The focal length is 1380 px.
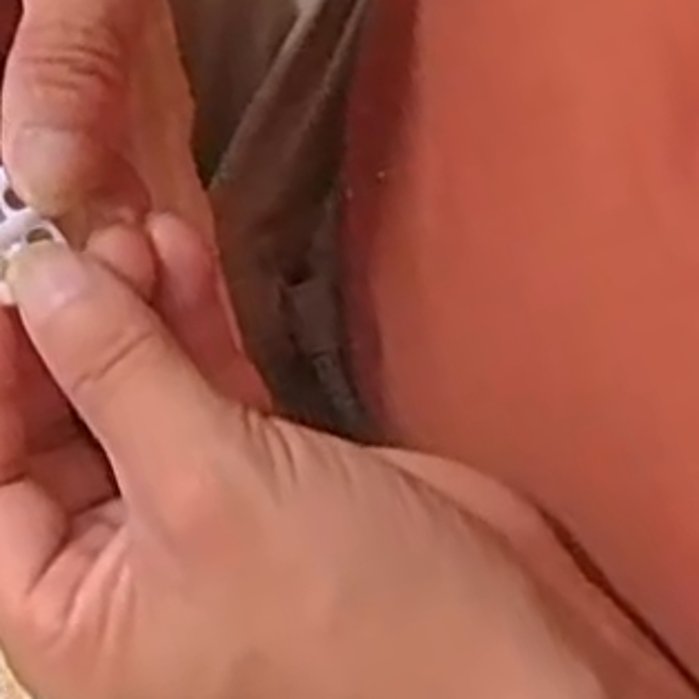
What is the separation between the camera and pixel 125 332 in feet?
0.833

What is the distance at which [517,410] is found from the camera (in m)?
0.299

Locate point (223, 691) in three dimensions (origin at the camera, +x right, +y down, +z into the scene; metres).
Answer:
(-0.022, 0.059, 0.247)

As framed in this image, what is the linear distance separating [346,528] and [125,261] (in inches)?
3.03

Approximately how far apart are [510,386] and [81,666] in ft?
0.350

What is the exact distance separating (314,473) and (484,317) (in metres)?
0.076

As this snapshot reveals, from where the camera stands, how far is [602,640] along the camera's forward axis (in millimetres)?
265

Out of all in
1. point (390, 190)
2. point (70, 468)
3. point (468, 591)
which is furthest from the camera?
point (390, 190)

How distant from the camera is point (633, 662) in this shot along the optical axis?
0.268m

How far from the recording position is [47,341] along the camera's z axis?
260 mm

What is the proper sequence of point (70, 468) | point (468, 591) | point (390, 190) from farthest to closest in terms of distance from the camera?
point (390, 190), point (70, 468), point (468, 591)

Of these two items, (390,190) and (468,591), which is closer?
(468,591)

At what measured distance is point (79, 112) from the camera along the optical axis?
0.871 ft

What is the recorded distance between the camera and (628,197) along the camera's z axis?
27.7 cm

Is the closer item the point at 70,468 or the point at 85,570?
the point at 85,570

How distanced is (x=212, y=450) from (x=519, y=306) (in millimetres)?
86

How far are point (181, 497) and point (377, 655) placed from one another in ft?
0.138

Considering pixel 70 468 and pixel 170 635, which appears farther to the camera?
pixel 70 468

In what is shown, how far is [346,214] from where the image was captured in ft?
1.151

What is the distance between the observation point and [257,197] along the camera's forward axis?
381 millimetres

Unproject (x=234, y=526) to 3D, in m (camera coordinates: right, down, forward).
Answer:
(-0.019, 0.030, 0.235)

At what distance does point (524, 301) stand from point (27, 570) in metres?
0.116

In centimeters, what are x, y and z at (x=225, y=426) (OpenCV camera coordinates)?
(-2.2, 1.3, 24.4)
